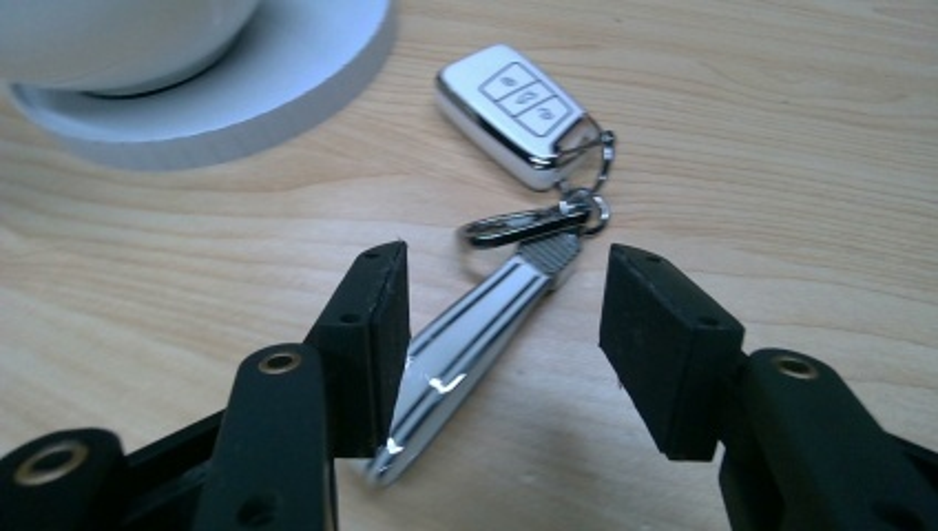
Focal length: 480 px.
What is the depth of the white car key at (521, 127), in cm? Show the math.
Real size ≈ 3.7 cm
Endpoints: (494, 159), (556, 86)
Size in the image = √((556 − 494)² + (159 − 86)²) = 96 px
Depth = focal length × real size / size in the image = 480 × 3.7 / 96 = 18.5 cm
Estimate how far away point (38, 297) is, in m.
0.16
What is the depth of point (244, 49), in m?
0.20
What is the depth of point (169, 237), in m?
0.17
